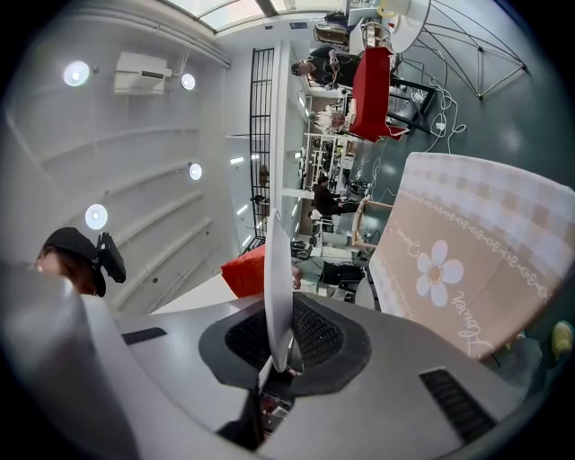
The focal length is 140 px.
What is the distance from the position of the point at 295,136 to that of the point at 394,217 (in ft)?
19.18

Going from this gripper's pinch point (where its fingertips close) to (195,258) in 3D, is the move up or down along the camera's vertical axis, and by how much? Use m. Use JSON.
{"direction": "down", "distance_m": 1.473}

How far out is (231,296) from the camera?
246.4cm

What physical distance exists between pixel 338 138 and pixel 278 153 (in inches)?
78.51

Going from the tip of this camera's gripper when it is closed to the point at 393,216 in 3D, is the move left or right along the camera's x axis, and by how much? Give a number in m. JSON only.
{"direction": "right", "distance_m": 0.478}

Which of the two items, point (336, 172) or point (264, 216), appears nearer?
point (336, 172)

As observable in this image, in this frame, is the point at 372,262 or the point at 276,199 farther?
the point at 276,199

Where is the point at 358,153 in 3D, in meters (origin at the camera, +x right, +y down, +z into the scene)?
(1.950, -2.073, 3.314)

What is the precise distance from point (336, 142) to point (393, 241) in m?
4.58

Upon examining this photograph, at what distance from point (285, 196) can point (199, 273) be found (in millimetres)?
5912

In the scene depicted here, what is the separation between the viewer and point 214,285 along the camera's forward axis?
104.06 inches

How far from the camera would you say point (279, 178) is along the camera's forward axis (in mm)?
4638

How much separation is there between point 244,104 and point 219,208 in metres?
4.64

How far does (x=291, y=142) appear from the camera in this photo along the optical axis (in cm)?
475.5

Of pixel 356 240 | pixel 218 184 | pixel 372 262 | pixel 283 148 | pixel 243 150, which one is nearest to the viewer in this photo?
pixel 372 262

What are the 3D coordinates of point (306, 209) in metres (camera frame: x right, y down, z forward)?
(1.151, -1.139, 8.747)

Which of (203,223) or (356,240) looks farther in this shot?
(203,223)

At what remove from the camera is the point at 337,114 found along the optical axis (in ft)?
3.96

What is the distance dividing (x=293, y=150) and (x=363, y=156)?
322.1cm

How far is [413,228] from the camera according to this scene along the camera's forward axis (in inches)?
15.27

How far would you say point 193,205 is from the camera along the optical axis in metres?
5.38

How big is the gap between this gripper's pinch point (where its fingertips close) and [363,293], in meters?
1.33

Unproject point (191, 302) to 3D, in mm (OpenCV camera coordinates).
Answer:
(-1951, 1507, 2215)

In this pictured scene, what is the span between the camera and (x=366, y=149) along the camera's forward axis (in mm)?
2711

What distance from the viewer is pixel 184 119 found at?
342.1 centimetres

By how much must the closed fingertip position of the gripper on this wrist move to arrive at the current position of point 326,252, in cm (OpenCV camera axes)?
(81.5, 47.6, 275.6)

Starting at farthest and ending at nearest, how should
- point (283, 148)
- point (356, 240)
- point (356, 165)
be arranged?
point (283, 148) → point (356, 165) → point (356, 240)
